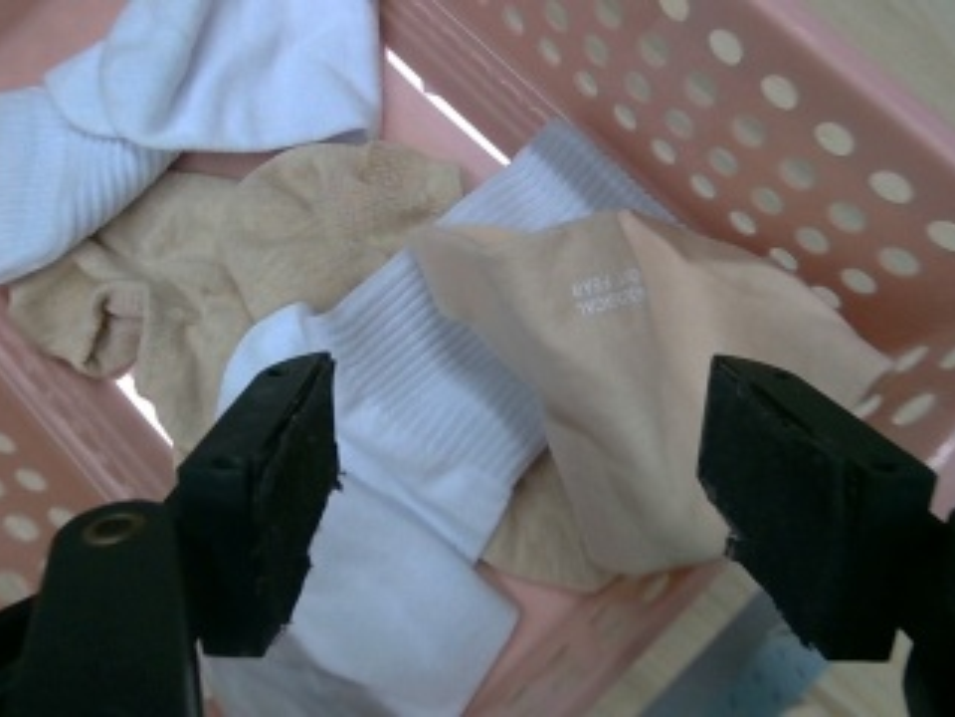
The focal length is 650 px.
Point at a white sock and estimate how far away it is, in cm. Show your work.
Location: (222, 76)
Edge pixels: (49, 76), (380, 76)
Size in the image = 380 − 49 = 331 px
Actual size ≈ 10.4 cm
Distance = focal length × actual size ÷ size in the image = 650 × 10.4 ÷ 331 = 20.4 cm
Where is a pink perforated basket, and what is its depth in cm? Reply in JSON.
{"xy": [789, 153], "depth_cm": 14.8}
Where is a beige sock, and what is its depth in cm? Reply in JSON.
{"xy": [604, 303], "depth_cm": 13.8}
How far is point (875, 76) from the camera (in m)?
0.122
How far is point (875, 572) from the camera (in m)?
0.067
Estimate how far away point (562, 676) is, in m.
0.159
